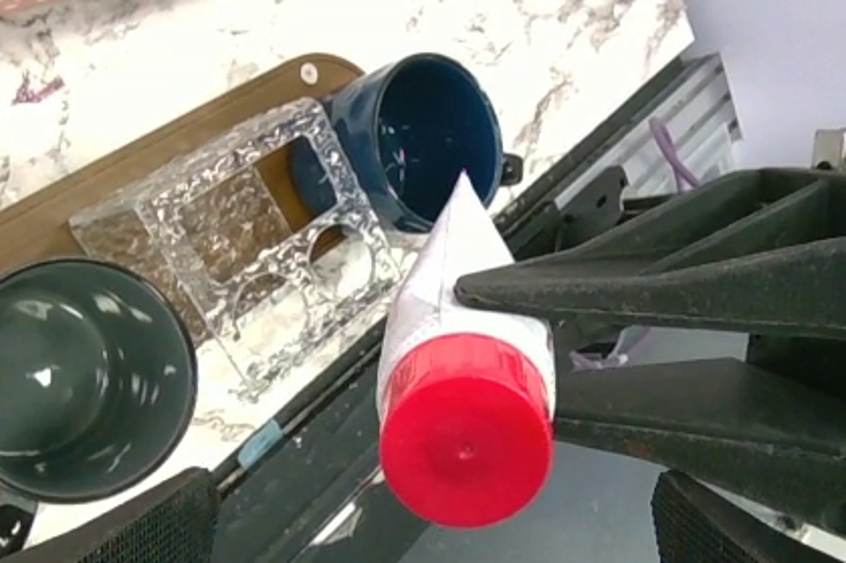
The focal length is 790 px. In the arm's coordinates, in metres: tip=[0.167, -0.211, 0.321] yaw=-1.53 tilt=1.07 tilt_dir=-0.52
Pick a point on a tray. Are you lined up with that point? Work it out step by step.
Tray: at (29, 233)
Where the gripper would land, going straight down: (18, 415)
Gap right in the picture ≈ 0.007 m
Gap up in the picture ≈ 0.081 m
Picture right, in the arm's axes = (cos(yaw), sin(yaw)) = (cos(-1.53), sin(-1.53)) = (0.041, -0.999)
Picture up, in the arm's axes = (-sin(yaw), cos(yaw)) = (0.999, 0.041)
Move = gap right · picture right + gap up · picture up = 0.007 · (0.041, -0.999) + 0.081 · (0.999, 0.041) = (0.081, -0.004) m
Goal = tip + move = (0.167, -0.211) + (0.081, -0.004) = (0.248, -0.215) m
Distance to move = √(0.081² + (-0.004)²) = 0.081 m
Lined up (within 0.02 m)? 0.081 ≥ 0.02, so no
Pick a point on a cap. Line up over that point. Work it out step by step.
Cap: at (469, 420)
Where the gripper would land, going straight down: (18, 415)
Gap right in the picture ≈ -0.015 m (as if seen from straight overhead; perspective puts the point's pixel right of the landing spot)
Gap up in the picture ≈ 0.015 m
Picture right, in the arm's axes = (cos(yaw), sin(yaw)) = (cos(-1.53), sin(-1.53)) = (0.041, -0.999)
Picture up, in the arm's axes = (-sin(yaw), cos(yaw)) = (0.999, 0.041)
Move = gap right · picture right + gap up · picture up = -0.015 · (0.041, -0.999) + 0.015 · (0.999, 0.041) = (0.014, 0.016) m
Goal = tip + move = (0.167, -0.211) + (0.014, 0.016) = (0.181, -0.195) m
Distance to move = √(0.014² + 0.016²) = 0.021 m
Lined up already (within 0.02 m)? 0.021 ≥ 0.02, so no
